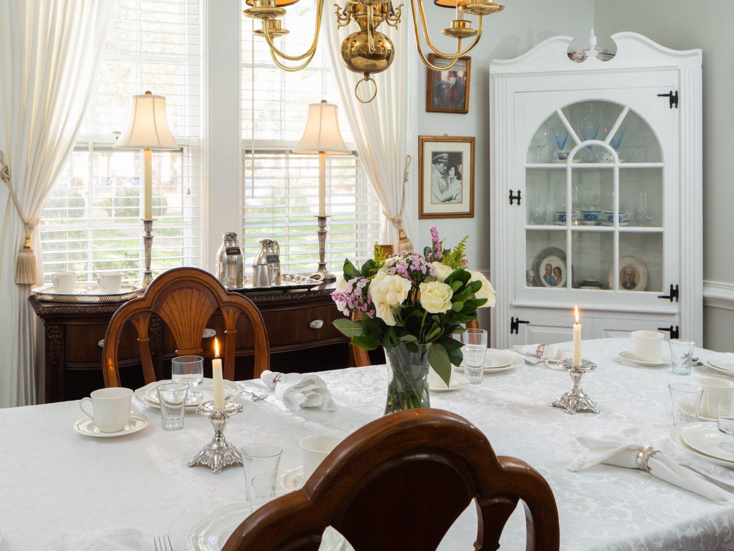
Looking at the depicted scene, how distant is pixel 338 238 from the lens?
387 centimetres

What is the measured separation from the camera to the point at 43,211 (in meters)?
3.17

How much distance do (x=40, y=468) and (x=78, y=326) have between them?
60.1 inches

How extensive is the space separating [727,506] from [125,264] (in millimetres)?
2753

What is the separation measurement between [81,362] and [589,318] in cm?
265

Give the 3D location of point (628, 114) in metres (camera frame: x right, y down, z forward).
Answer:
(1.38, -0.85, 3.91)

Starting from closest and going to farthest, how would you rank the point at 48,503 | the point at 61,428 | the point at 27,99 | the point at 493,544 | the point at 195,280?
the point at 493,544 < the point at 48,503 < the point at 61,428 < the point at 195,280 < the point at 27,99

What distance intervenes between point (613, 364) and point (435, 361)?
1082mm

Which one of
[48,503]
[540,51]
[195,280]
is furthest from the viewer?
[540,51]

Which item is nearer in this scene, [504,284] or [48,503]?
[48,503]

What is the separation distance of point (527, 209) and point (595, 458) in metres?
2.71

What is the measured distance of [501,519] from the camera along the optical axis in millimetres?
820

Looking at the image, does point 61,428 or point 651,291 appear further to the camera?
point 651,291

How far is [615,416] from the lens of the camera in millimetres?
1817

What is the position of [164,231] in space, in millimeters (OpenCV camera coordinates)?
(-983, -213, 3425)

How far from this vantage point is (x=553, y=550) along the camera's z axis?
87 centimetres

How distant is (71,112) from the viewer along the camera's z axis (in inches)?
122

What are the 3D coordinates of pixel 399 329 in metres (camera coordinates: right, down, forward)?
(0.06, 0.11, 1.46)

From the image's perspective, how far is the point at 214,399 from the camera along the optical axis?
149cm

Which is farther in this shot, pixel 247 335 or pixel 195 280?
pixel 247 335

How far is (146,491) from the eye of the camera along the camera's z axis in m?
1.30

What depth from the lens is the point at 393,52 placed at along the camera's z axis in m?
1.87

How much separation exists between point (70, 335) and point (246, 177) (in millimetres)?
1227
